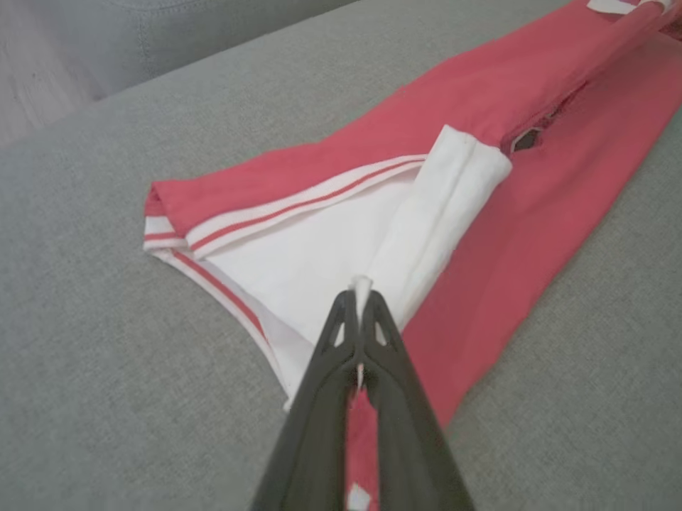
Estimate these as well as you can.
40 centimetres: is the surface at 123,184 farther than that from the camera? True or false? false
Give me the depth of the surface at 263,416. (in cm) approx. 15.3 centimetres
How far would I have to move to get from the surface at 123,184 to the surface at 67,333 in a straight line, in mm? approx. 95 millimetres
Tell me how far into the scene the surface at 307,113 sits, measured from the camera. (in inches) approx. 9.7 inches
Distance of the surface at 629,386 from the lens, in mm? approx. 166 millimetres
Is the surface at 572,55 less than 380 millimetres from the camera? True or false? true
